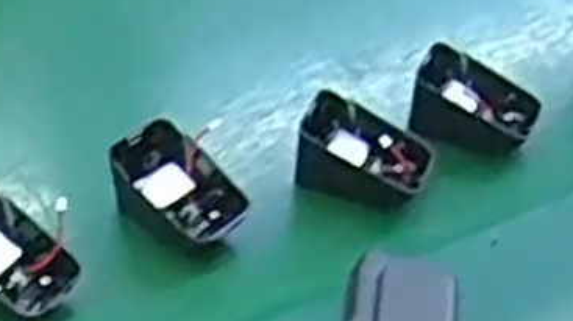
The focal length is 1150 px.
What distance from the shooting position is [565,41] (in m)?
0.747

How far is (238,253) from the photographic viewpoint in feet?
1.941

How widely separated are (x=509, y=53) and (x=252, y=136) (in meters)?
0.187

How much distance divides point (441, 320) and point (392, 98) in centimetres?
21.0

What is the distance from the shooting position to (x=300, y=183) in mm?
621

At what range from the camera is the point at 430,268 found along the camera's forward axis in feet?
1.783

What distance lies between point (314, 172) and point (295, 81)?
0.298ft

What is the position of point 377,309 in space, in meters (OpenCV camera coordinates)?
(0.039, 0.065, 0.511)

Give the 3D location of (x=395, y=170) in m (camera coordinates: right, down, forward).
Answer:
(0.056, 0.005, 0.605)

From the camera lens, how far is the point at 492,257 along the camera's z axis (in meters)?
0.568

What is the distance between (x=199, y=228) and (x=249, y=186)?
52 millimetres

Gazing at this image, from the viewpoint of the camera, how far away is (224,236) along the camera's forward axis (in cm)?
58.7

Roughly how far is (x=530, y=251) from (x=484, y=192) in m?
0.087

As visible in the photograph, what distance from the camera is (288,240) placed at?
0.598 m

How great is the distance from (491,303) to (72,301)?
196 millimetres

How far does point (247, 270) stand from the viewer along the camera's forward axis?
0.586 m

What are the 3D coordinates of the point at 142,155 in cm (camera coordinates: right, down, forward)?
(-7.2, -0.3, 57.4)

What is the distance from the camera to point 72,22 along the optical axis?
0.819 metres
